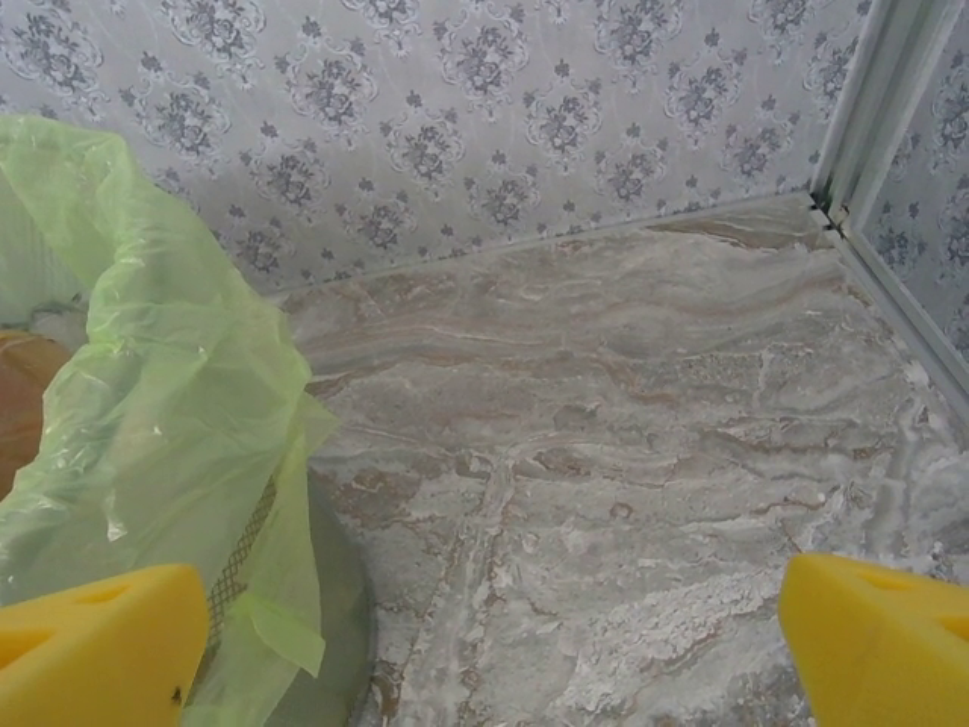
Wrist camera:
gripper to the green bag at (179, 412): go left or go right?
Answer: left
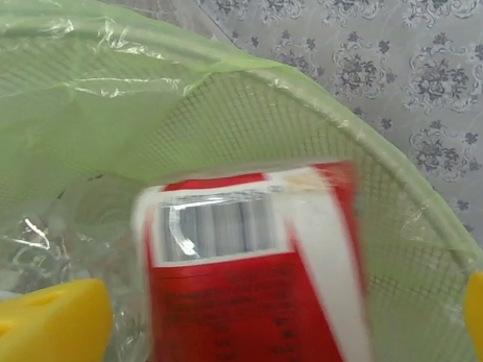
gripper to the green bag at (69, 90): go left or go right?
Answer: left
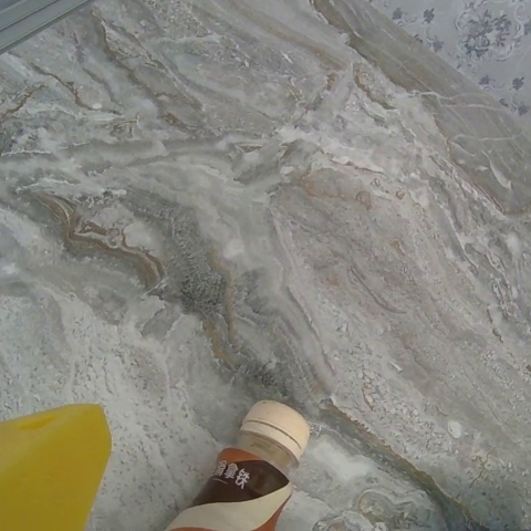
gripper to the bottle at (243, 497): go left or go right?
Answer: left
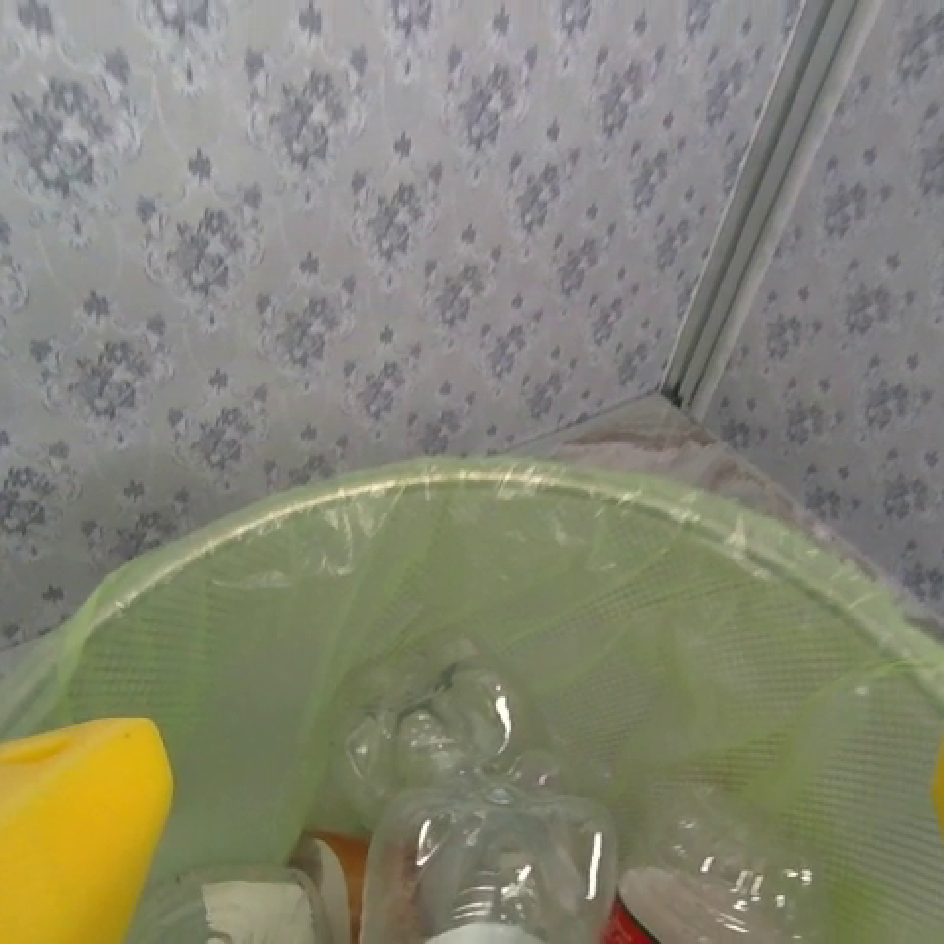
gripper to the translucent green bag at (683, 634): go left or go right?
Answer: right
